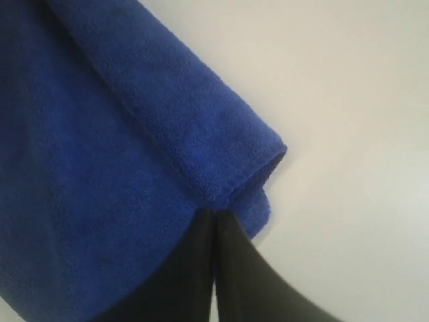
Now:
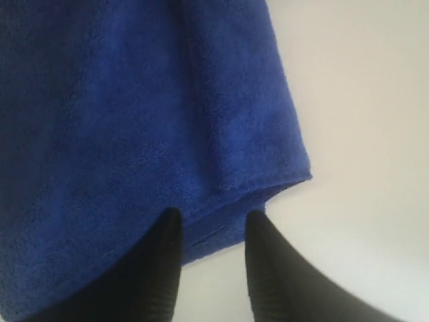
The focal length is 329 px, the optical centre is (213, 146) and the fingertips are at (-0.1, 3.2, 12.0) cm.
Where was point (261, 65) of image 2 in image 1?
[188, 82]
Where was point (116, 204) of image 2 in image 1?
[135, 257]
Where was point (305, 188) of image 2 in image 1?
[293, 158]
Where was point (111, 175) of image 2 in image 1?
[119, 237]
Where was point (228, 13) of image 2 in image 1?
[136, 59]
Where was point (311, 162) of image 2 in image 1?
[279, 134]
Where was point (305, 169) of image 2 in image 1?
[275, 144]
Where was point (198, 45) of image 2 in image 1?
[126, 98]
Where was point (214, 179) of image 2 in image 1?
[199, 196]
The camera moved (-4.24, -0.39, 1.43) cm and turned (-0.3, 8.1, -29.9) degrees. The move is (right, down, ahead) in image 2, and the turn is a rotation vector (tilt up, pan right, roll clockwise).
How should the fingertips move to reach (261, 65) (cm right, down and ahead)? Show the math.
Same point in image 1: (188, 82)
Lens distortion: small
With the camera's turn undone = (188, 82) rotated by (0.3, -8.1, 29.9) degrees = (179, 63)
Shift in x = 179 - 261 = -82 px
Pixels from centre = 179 - 213 = -34 px
Depth = (focal length × move right - pixels from centre × move ahead) / shift = (329 × (-4.24) - (-34) × 1.43) / (-82) = (-1394.96 - (-48.62)) / (-82) = -1346.34 / (-82) = 16.4 cm
Right of the camera = (x - centre x) × depth / focal length = (261 - 213) × 16.4 / 329 = 2.4 cm
Down from the camera = (y - centre y) × depth / focal length = (65 - 146) × 16.4 / 329 = -4.0 cm
Offset = (right, down, depth) - fingertips = (2.4, -4.0, 16.4) - (-0.1, 3.2, 12.0) = (2.5, -7.2, 4.4) cm
Between the fingers? no
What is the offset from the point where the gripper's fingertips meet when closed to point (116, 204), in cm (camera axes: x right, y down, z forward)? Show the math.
Same point in image 1: (135, 257)
Lens distortion: small
With the camera's turn undone = (135, 257) rotated by (0.3, -8.1, 29.9) degrees = (38, 192)
Shift in x = 38 - 116 = -78 px
Pixels from centre = 38 - 213 = -175 px
Depth = (focal length × move right - pixels from centre × move ahead) / shift = (329 × (-4.24) - (-175) × 1.43) / (-78) = (-1394.96 - (-250.25)) / (-78) = -1144.71 / (-78) = 14.7 cm
Right of the camera = (x - centre x) × depth / focal length = (116 - 213) × 14.7 / 329 = -4.3 cm
Down from the camera = (y - centre y) × depth / focal length = (204 - 146) × 14.7 / 329 = 2.6 cm
Offset = (right, down, depth) - fingertips = (-4.3, 2.6, 14.7) - (-0.1, 3.2, 12.0) = (-4.2, -0.6, 2.7) cm
Between the fingers? no
